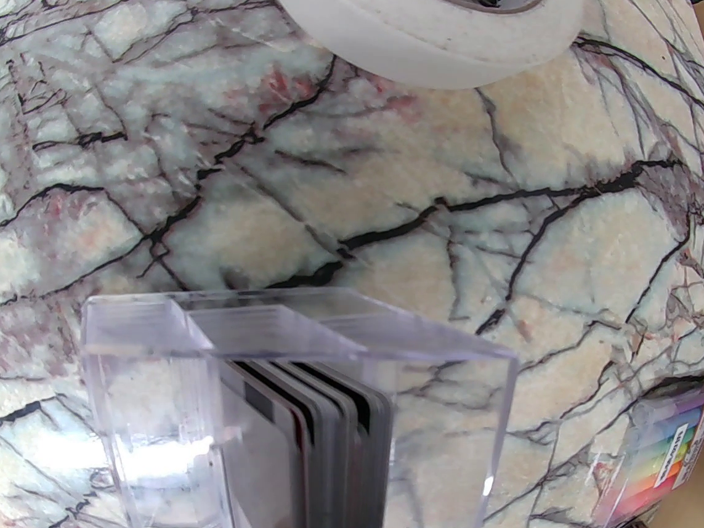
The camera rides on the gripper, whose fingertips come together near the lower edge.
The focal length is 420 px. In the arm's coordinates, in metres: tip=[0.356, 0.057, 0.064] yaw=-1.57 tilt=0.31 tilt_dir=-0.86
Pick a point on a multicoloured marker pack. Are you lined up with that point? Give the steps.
Multicoloured marker pack: pixel (669, 422)
Going straight down, the gripper lands at: (349, 518)
Offset right in the image ≈ 0.229 m
Offset up in the image ≈ -0.052 m (measured parallel to the ground, though from here the point appears above the landing spot)
Image right, in the arm's axes = (cos(yaw), sin(yaw)) = (cos(-1.57), sin(-1.57)) = (0.001, -1.000)
Image up, in the arm's axes = (-sin(yaw), cos(yaw)) = (1.000, 0.001)
Move = offset right × image right + offset up × image up = 0.229 × (0.001, -1.000) + (-0.052) × (1.000, 0.001) = (-0.052, -0.229) m
New position = tip + move = (0.356, 0.057) + (-0.052, -0.229) = (0.304, -0.172) m
Distance to move = √((-0.052)² + (-0.229)²) = 0.235 m
Lined up (within 0.02 m)? 0.235 ≥ 0.02, so no
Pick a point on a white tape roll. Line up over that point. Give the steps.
White tape roll: pixel (434, 41)
Going straight down, the gripper lands at: (349, 518)
Offset right in the image ≈ 0.032 m
Offset up in the image ≈ 0.118 m
Image right, in the arm's axes = (cos(yaw), sin(yaw)) = (cos(-1.57), sin(-1.57)) = (0.001, -1.000)
Image up, in the arm's axes = (-sin(yaw), cos(yaw)) = (1.000, 0.001)
Move = offset right × image right + offset up × image up = 0.032 × (0.001, -1.000) + 0.118 × (1.000, 0.001) = (0.118, -0.032) m
New position = tip + move = (0.356, 0.057) + (0.118, -0.032) = (0.474, 0.025) m
Distance to move = √(0.118² + (-0.032)²) = 0.122 m
Lined up before the move (within 0.02 m)? 0.122 ≥ 0.02, so no
